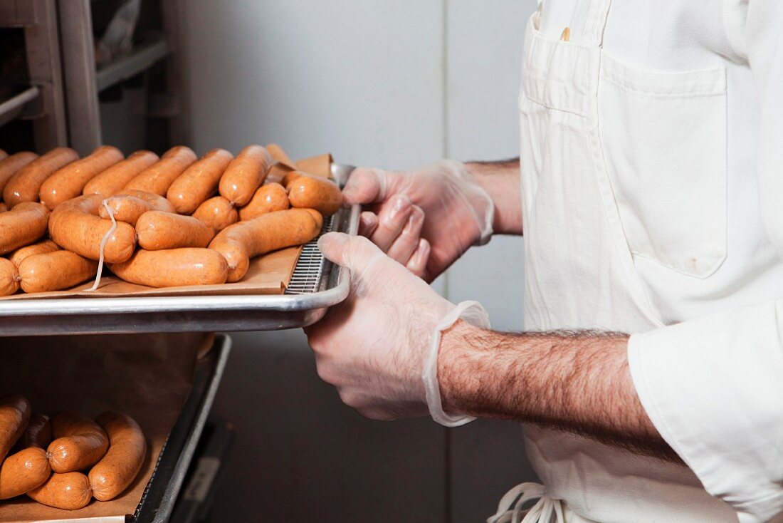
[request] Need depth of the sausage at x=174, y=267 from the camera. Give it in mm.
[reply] about 878 millimetres
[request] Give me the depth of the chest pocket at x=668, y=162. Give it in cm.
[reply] about 88.3 centimetres
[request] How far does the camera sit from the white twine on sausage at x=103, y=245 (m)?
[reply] about 0.883 metres
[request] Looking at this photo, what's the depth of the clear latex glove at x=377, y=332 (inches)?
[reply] about 36.6 inches
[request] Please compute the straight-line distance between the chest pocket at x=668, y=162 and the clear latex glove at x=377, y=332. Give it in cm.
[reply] about 25.2 centimetres
